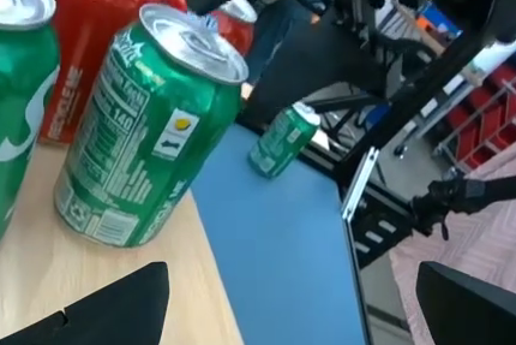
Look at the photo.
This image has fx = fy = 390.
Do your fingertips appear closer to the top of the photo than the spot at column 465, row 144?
no

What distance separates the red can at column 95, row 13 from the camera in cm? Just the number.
19.7

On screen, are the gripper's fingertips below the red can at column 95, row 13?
yes

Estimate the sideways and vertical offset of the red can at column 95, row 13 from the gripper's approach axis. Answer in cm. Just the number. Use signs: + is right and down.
[-9.4, -8.3]

